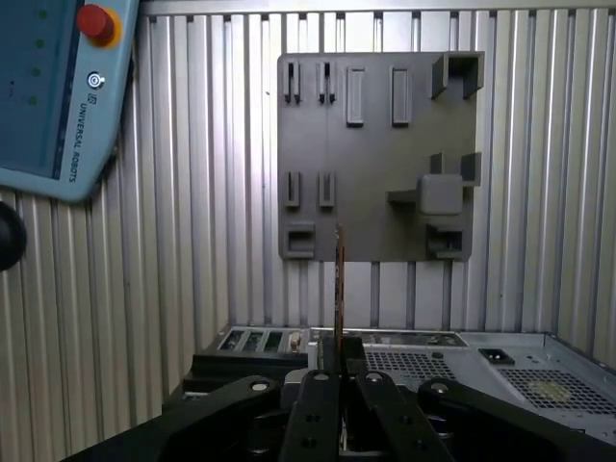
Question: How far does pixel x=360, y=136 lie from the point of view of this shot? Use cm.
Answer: About 39.7 centimeters.

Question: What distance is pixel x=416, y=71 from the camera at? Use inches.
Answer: About 15.3 inches.

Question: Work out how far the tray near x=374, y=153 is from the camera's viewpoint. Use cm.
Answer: About 39.8 centimeters.

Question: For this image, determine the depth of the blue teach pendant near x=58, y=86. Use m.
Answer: About 0.375 meters.

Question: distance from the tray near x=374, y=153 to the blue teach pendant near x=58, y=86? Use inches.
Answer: About 12.8 inches.

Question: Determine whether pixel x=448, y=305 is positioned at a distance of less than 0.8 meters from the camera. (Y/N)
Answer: Y.

